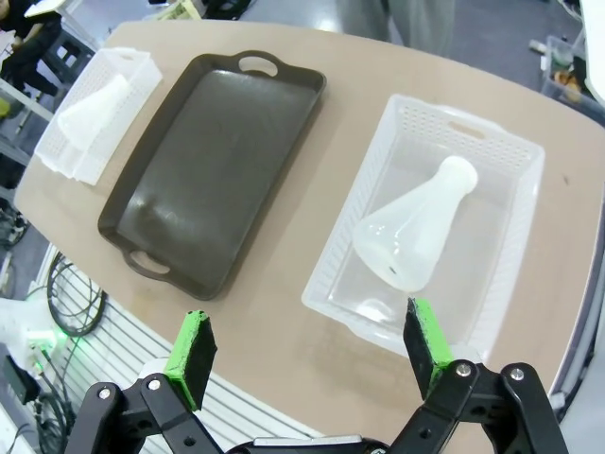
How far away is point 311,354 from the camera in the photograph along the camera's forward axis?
425 mm

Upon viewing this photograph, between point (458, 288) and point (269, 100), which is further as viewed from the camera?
point (269, 100)

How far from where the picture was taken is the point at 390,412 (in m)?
0.383

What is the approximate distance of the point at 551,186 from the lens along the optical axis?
0.398 m

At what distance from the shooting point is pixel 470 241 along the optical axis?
1.349ft

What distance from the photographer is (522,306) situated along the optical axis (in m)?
0.375

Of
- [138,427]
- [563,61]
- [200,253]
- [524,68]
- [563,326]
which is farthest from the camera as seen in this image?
[524,68]

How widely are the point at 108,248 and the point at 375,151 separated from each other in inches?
18.78

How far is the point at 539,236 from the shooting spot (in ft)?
1.276

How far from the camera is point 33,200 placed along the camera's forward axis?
65.0cm

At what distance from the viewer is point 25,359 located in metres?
0.613

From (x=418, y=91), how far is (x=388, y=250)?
11.22 inches

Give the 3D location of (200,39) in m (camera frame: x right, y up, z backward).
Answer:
(-0.220, 0.424, -0.631)

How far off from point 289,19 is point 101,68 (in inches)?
59.06

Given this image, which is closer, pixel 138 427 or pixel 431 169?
pixel 138 427

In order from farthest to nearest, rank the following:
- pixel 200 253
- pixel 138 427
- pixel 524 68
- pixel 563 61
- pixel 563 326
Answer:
pixel 524 68, pixel 563 61, pixel 200 253, pixel 563 326, pixel 138 427

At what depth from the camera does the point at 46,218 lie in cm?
61.7

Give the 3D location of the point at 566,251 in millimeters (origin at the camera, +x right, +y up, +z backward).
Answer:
(364, -21, -373)

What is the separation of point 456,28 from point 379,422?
197.6 cm

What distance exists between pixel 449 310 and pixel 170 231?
0.424 metres

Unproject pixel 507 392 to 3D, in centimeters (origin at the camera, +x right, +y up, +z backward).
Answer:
(5.7, -4.4, -7.6)

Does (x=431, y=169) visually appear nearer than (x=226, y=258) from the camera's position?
Yes

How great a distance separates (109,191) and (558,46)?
205.6cm
